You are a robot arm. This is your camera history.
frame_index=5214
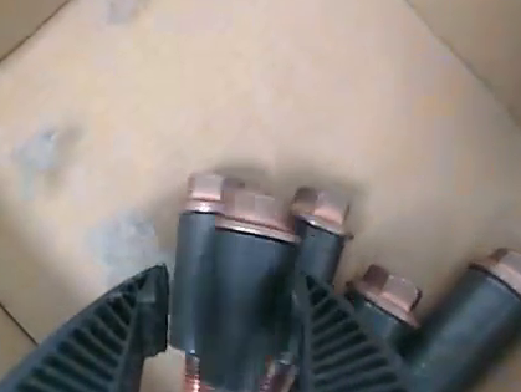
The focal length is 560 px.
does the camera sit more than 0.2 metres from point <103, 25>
No.
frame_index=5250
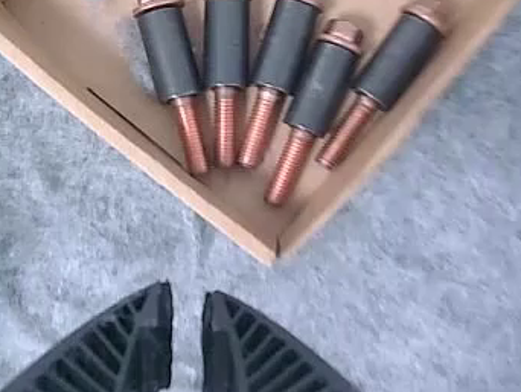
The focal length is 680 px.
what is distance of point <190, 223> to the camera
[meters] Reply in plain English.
Point <190, 223> sits about 0.282 metres away.
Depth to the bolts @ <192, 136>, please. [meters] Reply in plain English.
Somewhere near 0.272 metres.
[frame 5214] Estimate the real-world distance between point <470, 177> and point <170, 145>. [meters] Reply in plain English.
It comes to 0.088 metres.
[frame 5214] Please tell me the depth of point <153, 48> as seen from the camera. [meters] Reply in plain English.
About 0.168 metres from the camera.
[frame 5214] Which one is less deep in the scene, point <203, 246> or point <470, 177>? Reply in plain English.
Point <203, 246> is the nearer one.
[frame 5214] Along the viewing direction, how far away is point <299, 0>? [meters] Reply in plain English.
The depth is 0.172 metres.
